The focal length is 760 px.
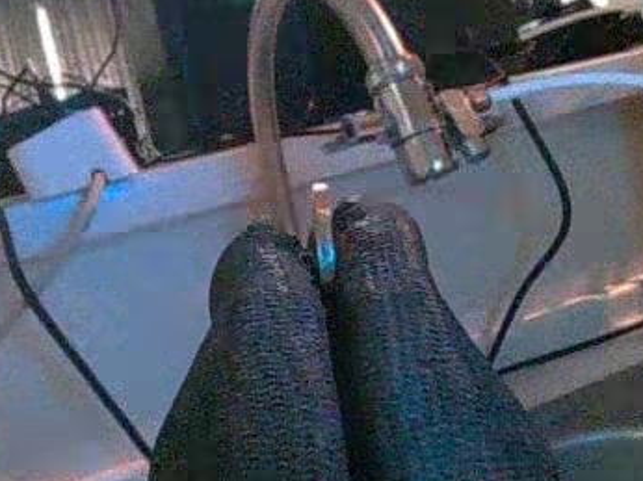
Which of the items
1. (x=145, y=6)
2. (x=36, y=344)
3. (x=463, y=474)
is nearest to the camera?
(x=463, y=474)

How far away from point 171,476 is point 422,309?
29 millimetres

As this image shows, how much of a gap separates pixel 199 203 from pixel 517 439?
1.429ft

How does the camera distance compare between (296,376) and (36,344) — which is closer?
(296,376)

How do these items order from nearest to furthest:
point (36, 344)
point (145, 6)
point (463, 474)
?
point (463, 474), point (36, 344), point (145, 6)

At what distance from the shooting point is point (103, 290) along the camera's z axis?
47.8 cm

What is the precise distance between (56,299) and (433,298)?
0.427 m

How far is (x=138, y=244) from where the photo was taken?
1.597ft

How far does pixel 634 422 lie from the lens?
0.526 meters

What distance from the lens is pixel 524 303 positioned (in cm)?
63.0

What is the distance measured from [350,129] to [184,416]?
279 mm

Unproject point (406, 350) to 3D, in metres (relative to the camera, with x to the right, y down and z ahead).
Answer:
(0.008, 0.010, 0.072)

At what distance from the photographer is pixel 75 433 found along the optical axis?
486 millimetres

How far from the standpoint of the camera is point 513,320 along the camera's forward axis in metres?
0.626

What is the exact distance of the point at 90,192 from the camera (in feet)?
1.451

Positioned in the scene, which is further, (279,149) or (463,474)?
(279,149)

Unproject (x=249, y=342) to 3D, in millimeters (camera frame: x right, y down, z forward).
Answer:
(-7, 10, 71)

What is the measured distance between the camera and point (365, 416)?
2.73 inches

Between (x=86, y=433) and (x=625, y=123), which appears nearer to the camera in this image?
(x=86, y=433)

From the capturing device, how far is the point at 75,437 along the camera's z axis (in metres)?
0.486

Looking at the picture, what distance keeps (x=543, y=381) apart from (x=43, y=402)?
36.4 centimetres

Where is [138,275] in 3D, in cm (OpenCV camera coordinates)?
(-11.9, 2.3, 48.7)
